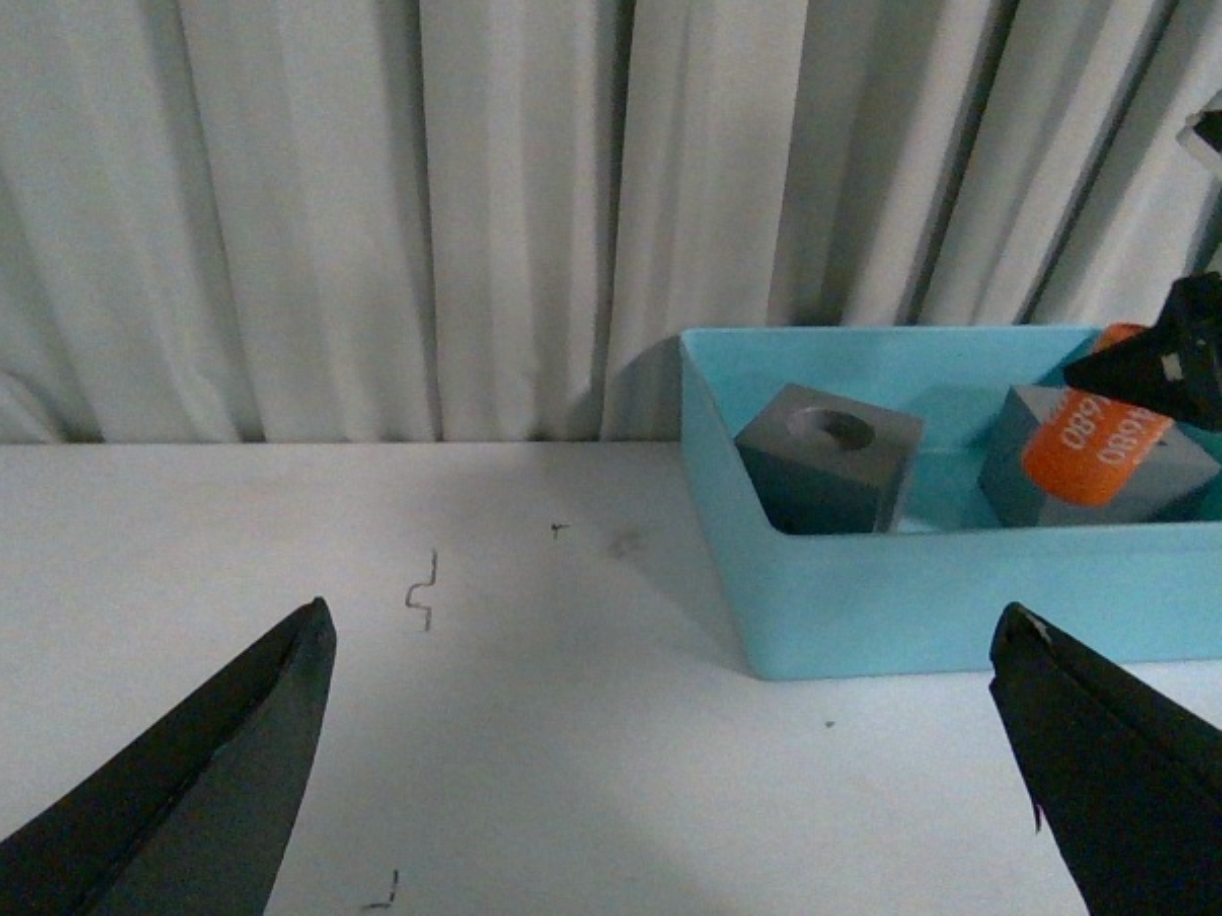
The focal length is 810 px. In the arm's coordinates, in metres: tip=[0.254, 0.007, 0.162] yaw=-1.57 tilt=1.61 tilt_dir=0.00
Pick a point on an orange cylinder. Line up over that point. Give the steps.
Orange cylinder: pixel (1093, 440)
Where the gripper would land: below the picture
Gap right in the picture ≈ 0.276 m
Gap up in the picture ≈ 0.297 m
Picture right, in the arm's axes = (cos(yaw), sin(yaw)) = (cos(-1.57), sin(-1.57)) = (0.001, -1.000)
Picture up, in the arm's axes = (-sin(yaw), cos(yaw)) = (1.000, 0.001)
Move = gap right * picture right + gap up * picture up = 0.276 * (0.001, -1.000) + 0.297 * (1.000, 0.001) = (0.297, -0.276) m
Goal = tip + move = (0.254, 0.007) + (0.297, -0.276) = (0.551, -0.269) m
Distance to move = sqrt(0.297^2 + (-0.276)^2) = 0.405 m
Lined up before moving (within 0.02 m)? 0.405 >= 0.02, so no
